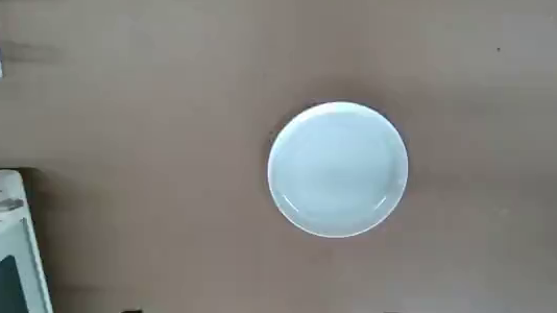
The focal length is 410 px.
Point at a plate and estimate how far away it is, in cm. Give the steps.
Location: (338, 163)
Opposite edges: (267, 170), (407, 170)
Apparent size = 407 - 267 = 140 px
Physical size ≈ 18.8 cm
Distance from the camera = focal length × physical size / apparent size = 410 × 18.8 / 140 = 55.1 cm
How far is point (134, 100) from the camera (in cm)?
52.7
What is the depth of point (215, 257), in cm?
59.7
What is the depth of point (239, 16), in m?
0.497
